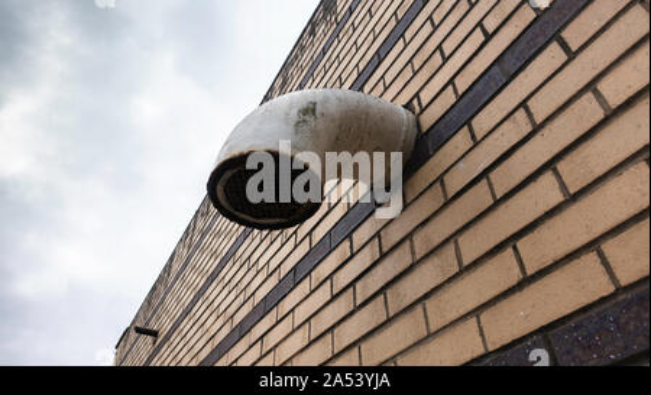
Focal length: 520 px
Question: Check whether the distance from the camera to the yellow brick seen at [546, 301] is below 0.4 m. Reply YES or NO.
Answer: NO

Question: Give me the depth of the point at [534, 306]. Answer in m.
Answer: 0.709

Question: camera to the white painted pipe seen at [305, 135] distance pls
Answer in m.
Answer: 0.876

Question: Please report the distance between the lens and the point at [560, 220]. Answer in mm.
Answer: 718

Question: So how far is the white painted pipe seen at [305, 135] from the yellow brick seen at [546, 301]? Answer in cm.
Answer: 45.0

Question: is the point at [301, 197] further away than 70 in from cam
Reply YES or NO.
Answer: NO

